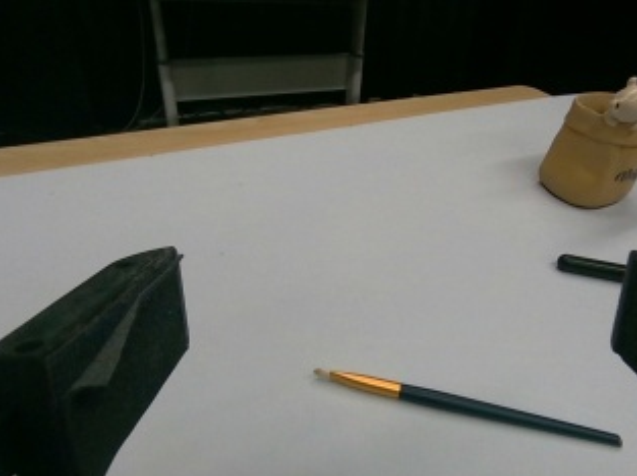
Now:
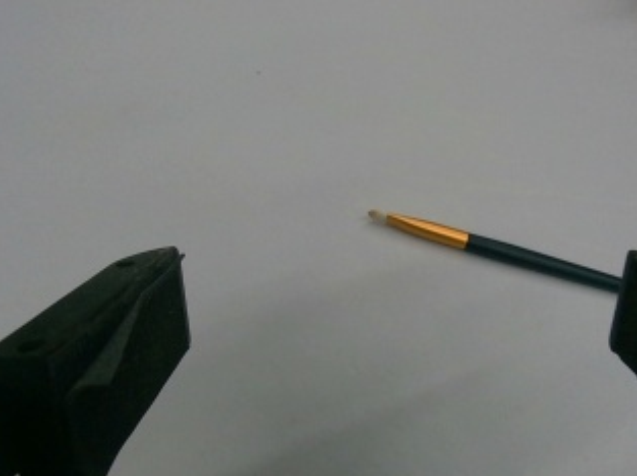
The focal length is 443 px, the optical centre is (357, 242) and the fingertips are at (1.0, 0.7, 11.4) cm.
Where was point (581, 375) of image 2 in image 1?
out of view
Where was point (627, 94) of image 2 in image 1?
[526, 255]
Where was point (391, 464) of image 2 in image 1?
out of view
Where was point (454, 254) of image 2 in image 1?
[390, 403]
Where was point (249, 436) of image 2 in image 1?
out of view
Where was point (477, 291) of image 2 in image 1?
[411, 437]
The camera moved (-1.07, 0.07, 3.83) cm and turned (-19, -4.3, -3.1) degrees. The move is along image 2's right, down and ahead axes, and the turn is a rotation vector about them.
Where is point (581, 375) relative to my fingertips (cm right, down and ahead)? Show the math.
Same point in image 1: out of view, so can't triangulate
Estimated depth ≈ 16.5 cm
Right of the camera = (x - centre x) × depth / focal length = (581 - 357) × 16.5 / 443 = 8.3 cm
Down from the camera = (y - centre y) × depth / focal length = (375 - 242) × 16.5 / 443 = 5.0 cm
Offset = (right, down, depth) - fingertips = (8.3, 5.0, 16.5) - (1.0, 0.7, 11.4) = (7.3, 4.3, 5.1) cm
Between the fingers? no
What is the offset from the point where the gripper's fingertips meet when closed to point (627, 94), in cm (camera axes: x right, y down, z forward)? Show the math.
Same point in image 1: (526, 255)
Lens distortion: small
Without the rotation = (526, 255) rotated by (19, 4.3, 3.1) degrees = (577, 113)
Disparity in x = 577 - 627 = -50 px
Pixels from centre = 577 - 357 = 220 px
Depth = (focal length × move right - pixels from centre × move ahead) / disparity = (443 × (-1.07) - 220 × 3.83) / (-50) = (-474.01 - 842.6) / (-50) = -1316.61 / (-50) = 26.3 cm
Right of the camera ≈ 16.2 cm
Down from the camera ≈ -8.9 cm
Offset = (right, down, depth) - fingertips = (16.2, -8.9, 26.3) - (1.0, 0.7, 11.4) = (15.2, -9.6, 14.9) cm
Between the fingers? no
